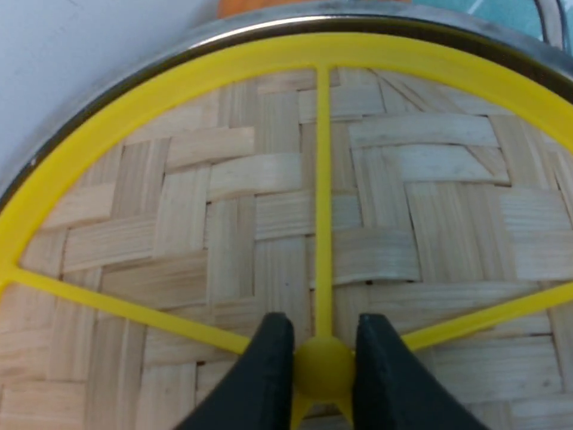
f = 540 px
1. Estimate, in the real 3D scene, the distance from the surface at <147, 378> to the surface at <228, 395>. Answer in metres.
Best guess: 0.059 m.
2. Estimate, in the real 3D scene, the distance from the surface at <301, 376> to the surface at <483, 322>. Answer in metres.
Best guess: 0.049 m.
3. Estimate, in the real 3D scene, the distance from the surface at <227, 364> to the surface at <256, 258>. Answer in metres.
Best guess: 0.028 m.
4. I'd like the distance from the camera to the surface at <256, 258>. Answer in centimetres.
Around 14.3 cm.
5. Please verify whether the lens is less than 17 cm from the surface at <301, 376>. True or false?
True.
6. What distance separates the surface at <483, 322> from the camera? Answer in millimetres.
About 129 mm.
